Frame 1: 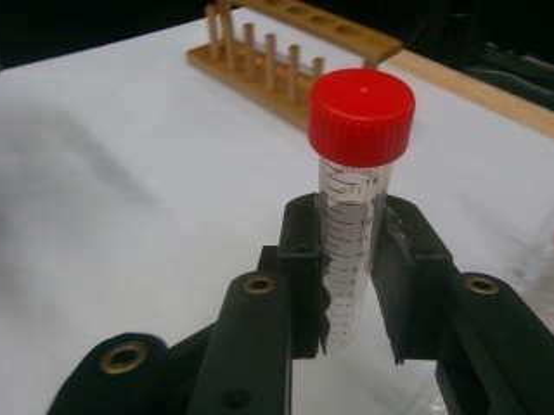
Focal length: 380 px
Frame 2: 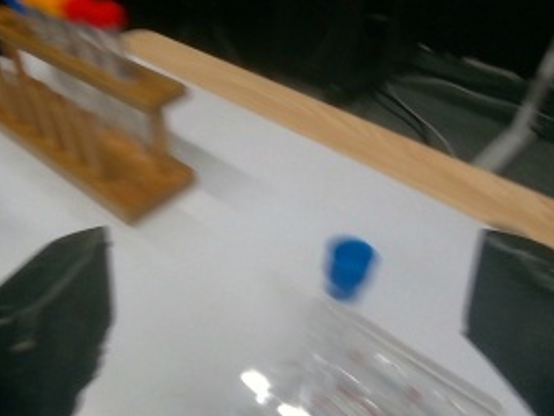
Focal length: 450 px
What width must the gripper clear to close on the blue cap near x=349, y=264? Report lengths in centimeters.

Just about 1.5 cm.

